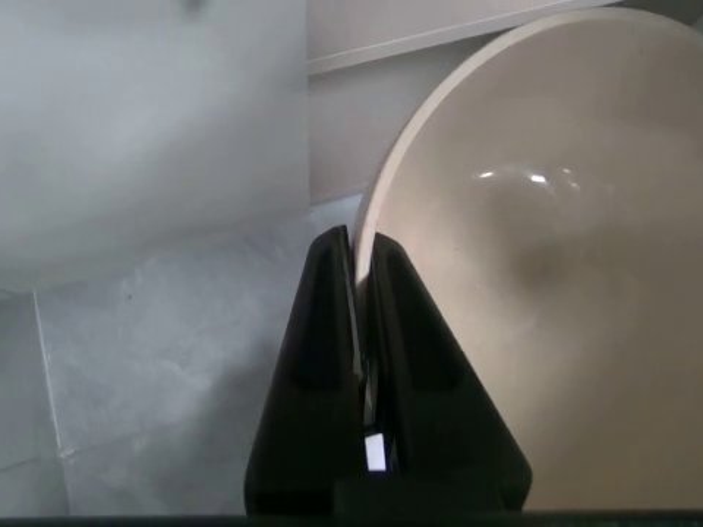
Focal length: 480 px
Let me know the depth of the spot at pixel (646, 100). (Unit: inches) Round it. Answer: 6
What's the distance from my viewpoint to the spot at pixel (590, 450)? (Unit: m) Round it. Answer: 0.16
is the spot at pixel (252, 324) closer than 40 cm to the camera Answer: no
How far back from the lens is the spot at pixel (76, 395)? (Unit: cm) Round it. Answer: 65
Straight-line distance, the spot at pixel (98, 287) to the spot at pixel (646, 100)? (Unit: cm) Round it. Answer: 70
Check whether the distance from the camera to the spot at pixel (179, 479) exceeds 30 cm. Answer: yes
